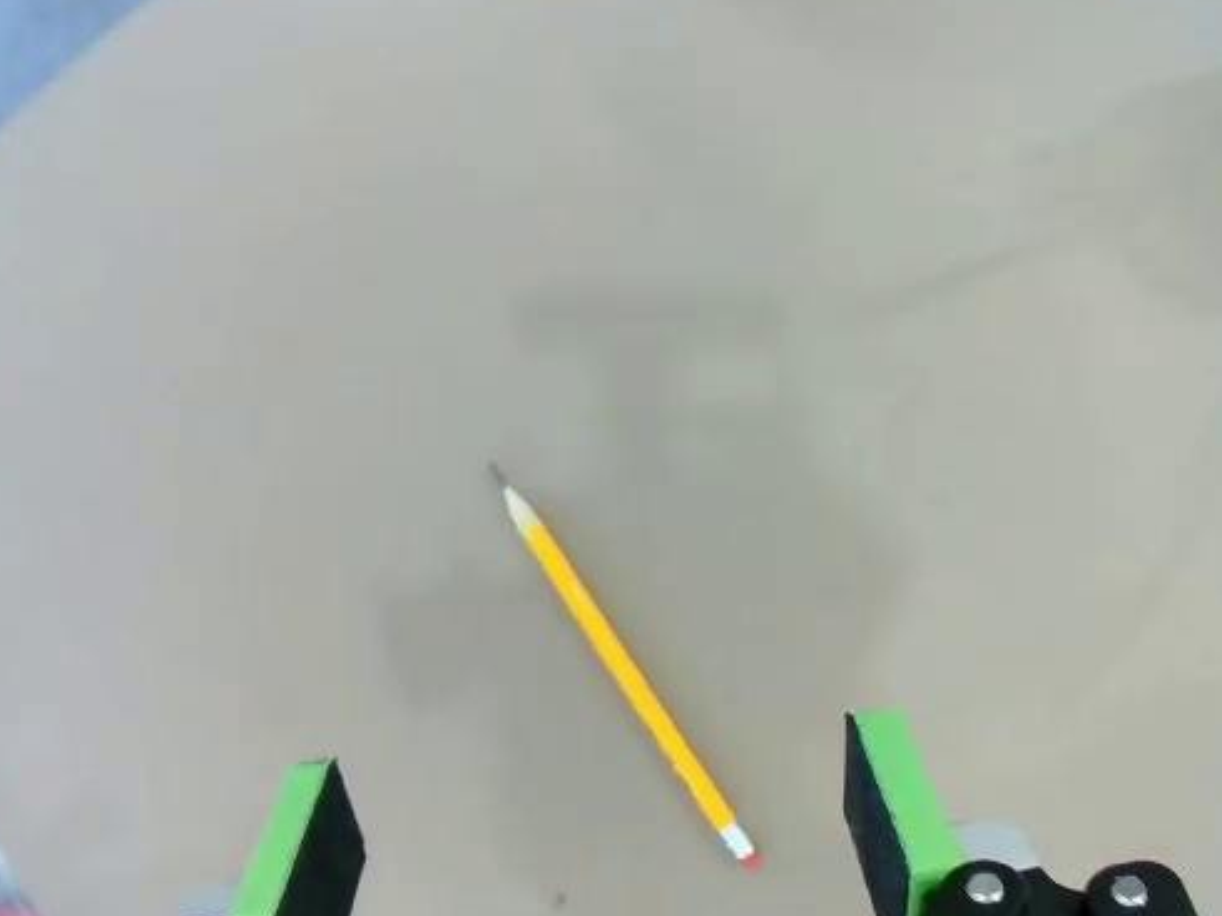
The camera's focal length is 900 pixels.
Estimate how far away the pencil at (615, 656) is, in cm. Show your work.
True span ≈ 16.4 cm
Edges: (491, 468), (752, 865)
Apparent span = sqrt((752 - 491)^2 + (865 - 468)^2) = 475 px
Depth = focal length * true span / apparent span = 900 * 16.4 / 475 = 31.1 cm
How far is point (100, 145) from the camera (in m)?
0.305
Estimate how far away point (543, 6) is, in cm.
28.0
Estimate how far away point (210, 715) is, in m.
0.316
